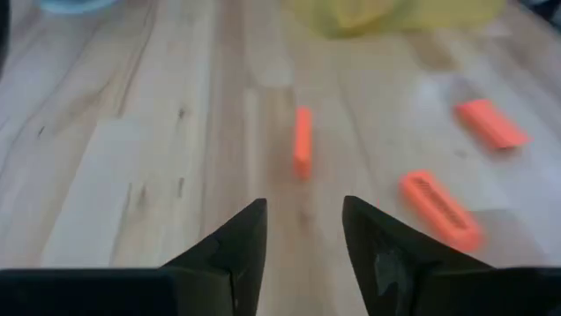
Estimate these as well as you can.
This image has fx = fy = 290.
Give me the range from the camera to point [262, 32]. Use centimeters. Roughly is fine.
34cm

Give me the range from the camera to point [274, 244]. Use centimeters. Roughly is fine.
18cm

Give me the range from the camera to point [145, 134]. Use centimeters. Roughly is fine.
24cm

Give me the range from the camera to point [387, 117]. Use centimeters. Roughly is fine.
25cm

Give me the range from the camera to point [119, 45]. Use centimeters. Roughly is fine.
33cm

